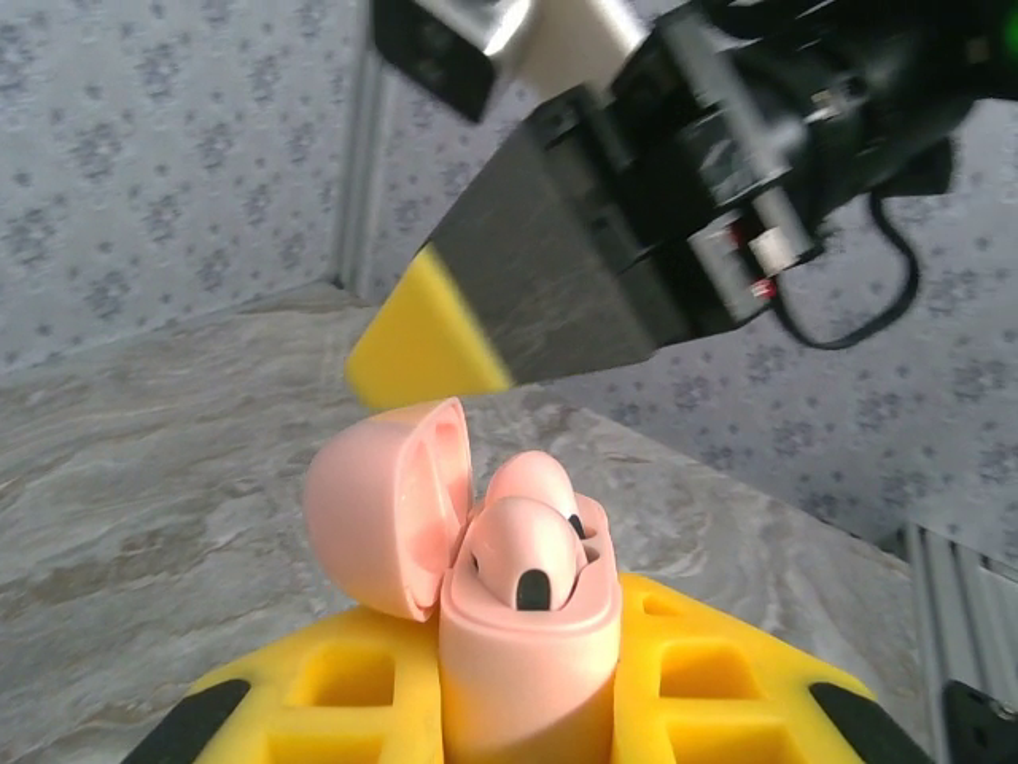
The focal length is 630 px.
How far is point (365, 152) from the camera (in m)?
0.757
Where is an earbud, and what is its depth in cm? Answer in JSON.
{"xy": [525, 548], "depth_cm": 5.9}
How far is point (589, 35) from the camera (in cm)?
13.7
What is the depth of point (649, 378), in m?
0.698
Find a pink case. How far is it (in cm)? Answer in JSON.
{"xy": [398, 526], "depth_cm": 5.9}
